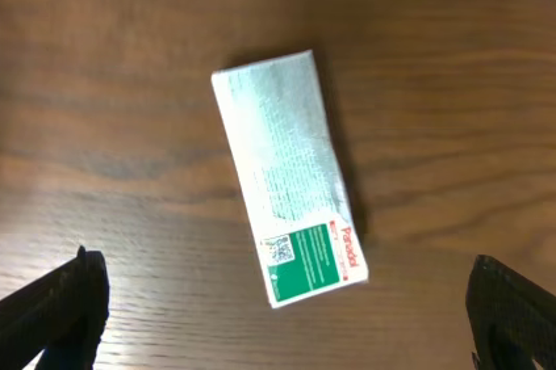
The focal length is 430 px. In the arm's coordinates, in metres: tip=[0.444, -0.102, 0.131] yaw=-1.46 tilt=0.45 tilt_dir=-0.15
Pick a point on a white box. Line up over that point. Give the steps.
White box: pixel (289, 176)
Going straight down, the gripper lands at: (257, 205)
Gap right in the picture ≈ 0.016 m
Gap up in the picture ≈ 0.014 m
Picture right, in the arm's axes = (cos(yaw), sin(yaw)) = (cos(-1.46), sin(-1.46)) = (0.111, -0.994)
Picture up, in the arm's axes = (-sin(yaw), cos(yaw)) = (0.994, 0.111)
Move = gap right × picture right + gap up × picture up = 0.016 × (0.111, -0.994) + 0.014 × (0.994, 0.111) = (0.016, -0.014) m
New position = tip + move = (0.444, -0.102) + (0.016, -0.014) = (0.460, -0.116) m
Length of the move = √(0.016² + (-0.014)²) = 0.021 m
Lined up already (within 0.02 m)? 0.021 ≥ 0.02, so no
